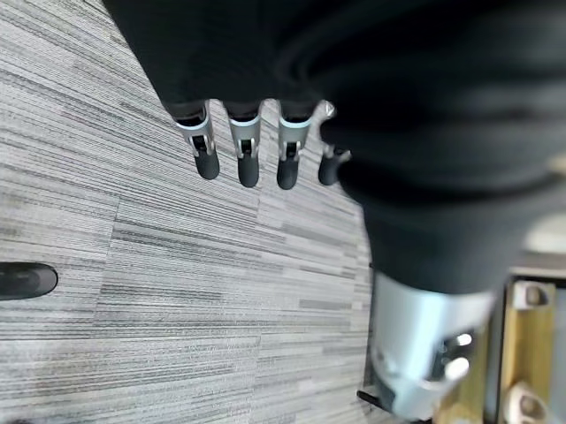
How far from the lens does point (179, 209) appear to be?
655mm

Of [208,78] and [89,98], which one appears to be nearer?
[208,78]

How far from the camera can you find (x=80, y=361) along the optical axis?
1.737 ft

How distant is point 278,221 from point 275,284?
0.20 metres

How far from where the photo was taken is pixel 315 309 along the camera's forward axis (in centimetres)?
98.5

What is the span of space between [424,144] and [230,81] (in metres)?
0.06

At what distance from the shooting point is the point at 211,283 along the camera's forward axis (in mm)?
715

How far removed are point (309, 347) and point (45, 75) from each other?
97.5cm

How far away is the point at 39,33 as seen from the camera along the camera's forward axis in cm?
48.0

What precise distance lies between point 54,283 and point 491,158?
2.132 ft

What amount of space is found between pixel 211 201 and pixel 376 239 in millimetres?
688

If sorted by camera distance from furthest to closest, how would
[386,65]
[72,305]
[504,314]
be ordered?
[504,314], [72,305], [386,65]

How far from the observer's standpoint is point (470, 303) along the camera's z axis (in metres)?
0.05

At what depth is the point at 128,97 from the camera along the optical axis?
580mm

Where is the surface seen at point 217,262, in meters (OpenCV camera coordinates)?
(-0.189, 0.088, 0.726)

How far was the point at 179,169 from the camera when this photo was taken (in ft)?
2.15

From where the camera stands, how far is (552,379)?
2.991 ft

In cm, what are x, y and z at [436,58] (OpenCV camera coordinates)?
(2.2, -2.6, 4.2)

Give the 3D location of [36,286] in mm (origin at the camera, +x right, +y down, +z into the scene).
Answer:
(-429, 97, 466)

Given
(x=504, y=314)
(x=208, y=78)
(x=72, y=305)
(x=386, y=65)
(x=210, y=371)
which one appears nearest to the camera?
(x=386, y=65)

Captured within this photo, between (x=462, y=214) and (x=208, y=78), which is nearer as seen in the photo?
(x=462, y=214)

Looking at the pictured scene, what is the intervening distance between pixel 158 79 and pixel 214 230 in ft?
2.17

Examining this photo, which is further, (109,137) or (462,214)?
(109,137)
